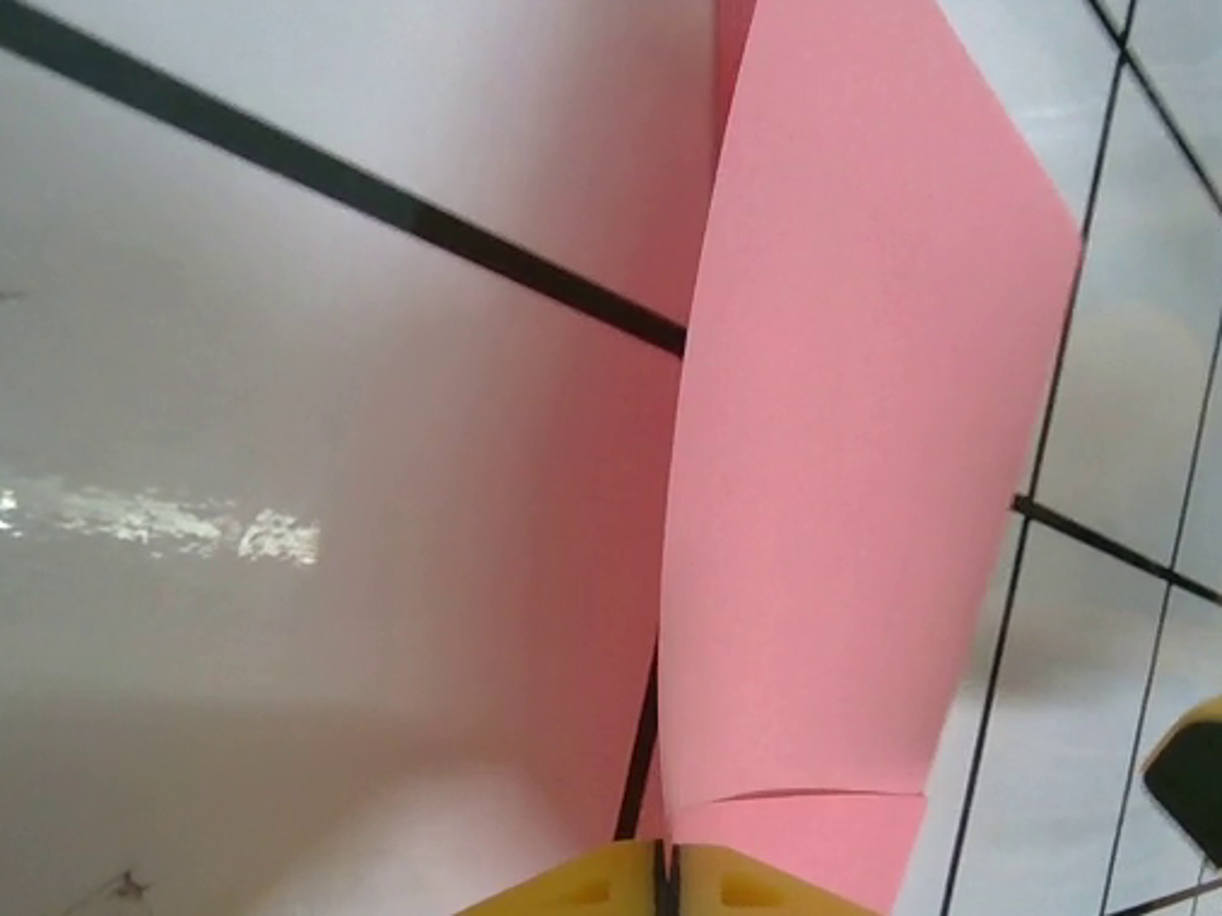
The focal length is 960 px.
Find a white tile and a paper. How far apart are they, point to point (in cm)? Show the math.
White tile: pixel (1158, 251), depth ≈ 22.9 cm
Paper: pixel (917, 300), depth ≈ 14.5 cm
Offset across the image ≈ 8.9 cm
Depth offset = 22.9 - 14.5 = 8.4 cm
Total distance = √(offset across the image² + depth offset²) = √(8.9² + 8.4²) = 12.2 cm
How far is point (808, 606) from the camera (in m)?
0.136
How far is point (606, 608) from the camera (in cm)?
11.8
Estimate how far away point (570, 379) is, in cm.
11.0
